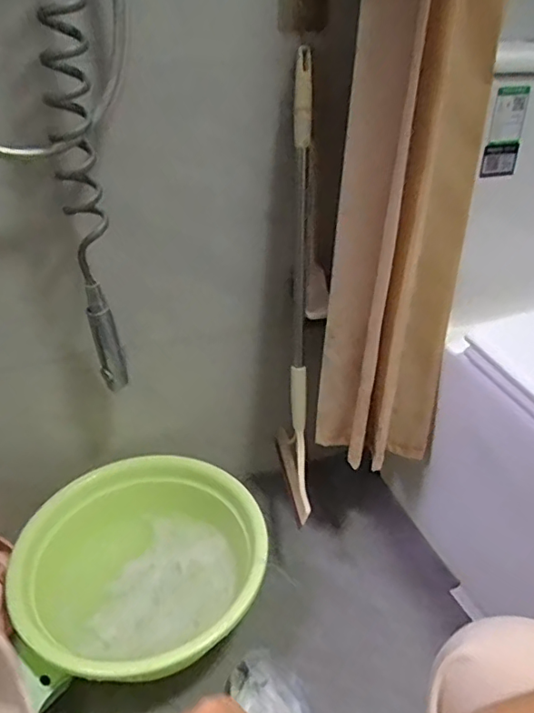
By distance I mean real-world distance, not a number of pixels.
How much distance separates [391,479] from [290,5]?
2.534ft

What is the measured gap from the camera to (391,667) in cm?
79.9

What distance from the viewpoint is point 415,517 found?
992 millimetres

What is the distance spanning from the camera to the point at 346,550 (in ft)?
3.110

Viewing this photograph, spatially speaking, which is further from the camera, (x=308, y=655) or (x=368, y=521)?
(x=368, y=521)

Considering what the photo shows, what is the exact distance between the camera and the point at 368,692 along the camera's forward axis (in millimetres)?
769

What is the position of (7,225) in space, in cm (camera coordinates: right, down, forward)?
(-34.0, -17.1, 73.3)

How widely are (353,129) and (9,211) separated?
45.1 cm

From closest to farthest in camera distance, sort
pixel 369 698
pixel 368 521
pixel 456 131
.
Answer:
pixel 456 131
pixel 369 698
pixel 368 521

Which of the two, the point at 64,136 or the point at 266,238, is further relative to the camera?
the point at 266,238

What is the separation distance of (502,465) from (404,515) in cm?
29.4

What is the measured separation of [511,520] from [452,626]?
18.6 cm

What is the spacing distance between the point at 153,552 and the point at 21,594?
0.708 ft

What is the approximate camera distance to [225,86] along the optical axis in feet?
2.370

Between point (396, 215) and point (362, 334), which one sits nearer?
point (396, 215)

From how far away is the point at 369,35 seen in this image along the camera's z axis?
2.073 feet

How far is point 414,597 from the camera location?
35.14 inches

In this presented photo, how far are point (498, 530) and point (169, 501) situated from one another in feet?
1.811

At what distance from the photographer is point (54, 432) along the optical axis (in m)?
0.911

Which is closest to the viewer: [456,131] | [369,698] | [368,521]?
[456,131]

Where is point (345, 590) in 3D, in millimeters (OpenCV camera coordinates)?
(125, 373, 892)

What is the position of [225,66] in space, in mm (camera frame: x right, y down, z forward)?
(-52, -366, 707)

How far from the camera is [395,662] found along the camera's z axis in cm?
80.4
